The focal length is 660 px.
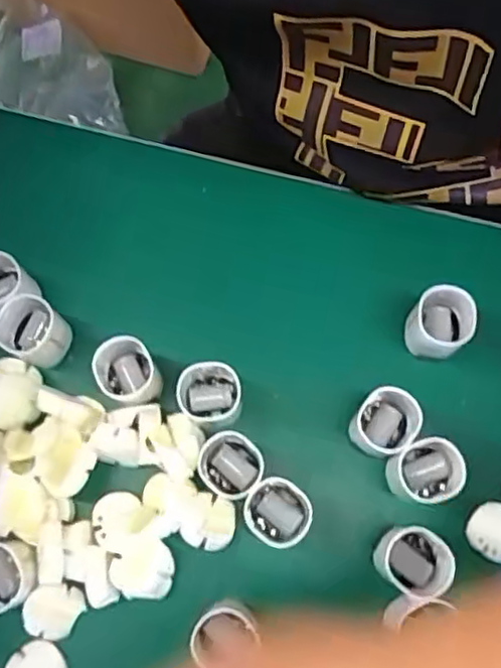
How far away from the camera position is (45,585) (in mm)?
309

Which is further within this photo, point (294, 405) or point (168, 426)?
point (294, 405)

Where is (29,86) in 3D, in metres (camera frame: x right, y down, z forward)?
(-0.382, -0.428, 1.135)

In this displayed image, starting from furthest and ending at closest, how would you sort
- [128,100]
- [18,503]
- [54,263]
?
1. [128,100]
2. [54,263]
3. [18,503]

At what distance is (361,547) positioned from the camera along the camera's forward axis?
33.2 cm

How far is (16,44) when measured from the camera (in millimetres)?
1108

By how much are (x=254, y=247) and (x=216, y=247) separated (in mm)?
24

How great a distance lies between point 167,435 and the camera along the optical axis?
0.313 meters

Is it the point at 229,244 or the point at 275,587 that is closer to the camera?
the point at 275,587

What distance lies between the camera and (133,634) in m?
0.319

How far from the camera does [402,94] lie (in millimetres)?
308

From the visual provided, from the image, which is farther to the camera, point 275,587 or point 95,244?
point 95,244

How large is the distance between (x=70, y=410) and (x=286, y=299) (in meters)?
0.155

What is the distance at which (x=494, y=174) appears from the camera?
1.174 ft

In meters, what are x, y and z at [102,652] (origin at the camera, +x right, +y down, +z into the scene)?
(-0.071, 0.152, 0.314)

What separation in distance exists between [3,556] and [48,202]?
0.196 metres

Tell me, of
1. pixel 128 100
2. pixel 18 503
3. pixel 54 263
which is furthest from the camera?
pixel 128 100

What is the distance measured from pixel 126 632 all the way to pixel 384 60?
294mm

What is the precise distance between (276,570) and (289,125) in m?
0.230

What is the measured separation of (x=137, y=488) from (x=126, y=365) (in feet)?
0.208

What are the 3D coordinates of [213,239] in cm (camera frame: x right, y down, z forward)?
(-2.3, -6.0, 41.4)

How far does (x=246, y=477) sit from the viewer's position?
32.2cm

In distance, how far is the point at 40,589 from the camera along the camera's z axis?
12.16 inches
